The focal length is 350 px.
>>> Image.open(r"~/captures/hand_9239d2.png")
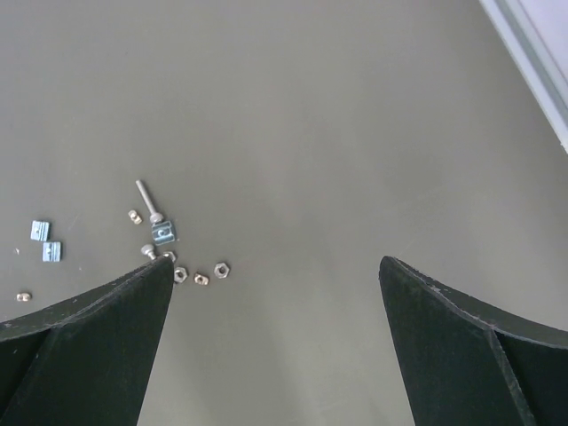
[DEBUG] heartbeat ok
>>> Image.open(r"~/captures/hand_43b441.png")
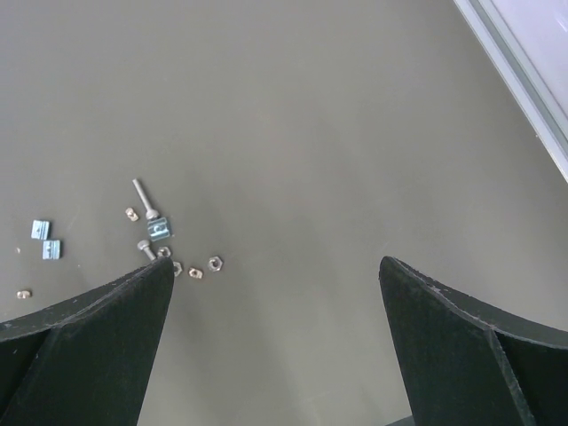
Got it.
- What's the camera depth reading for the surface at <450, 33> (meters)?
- 0.323 m.
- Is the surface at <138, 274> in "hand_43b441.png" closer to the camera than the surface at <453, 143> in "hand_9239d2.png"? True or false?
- True.
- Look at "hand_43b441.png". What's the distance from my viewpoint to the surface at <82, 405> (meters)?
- 0.081 m.
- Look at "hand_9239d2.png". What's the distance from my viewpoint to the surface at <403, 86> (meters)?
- 0.311 m.
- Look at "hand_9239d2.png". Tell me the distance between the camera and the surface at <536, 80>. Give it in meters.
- 0.298 m.
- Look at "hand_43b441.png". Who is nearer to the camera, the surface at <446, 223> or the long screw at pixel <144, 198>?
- The surface at <446, 223>.
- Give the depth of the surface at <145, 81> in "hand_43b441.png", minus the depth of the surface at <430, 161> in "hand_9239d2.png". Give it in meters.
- 0.068 m.
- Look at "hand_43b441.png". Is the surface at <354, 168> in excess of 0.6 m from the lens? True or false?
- False.
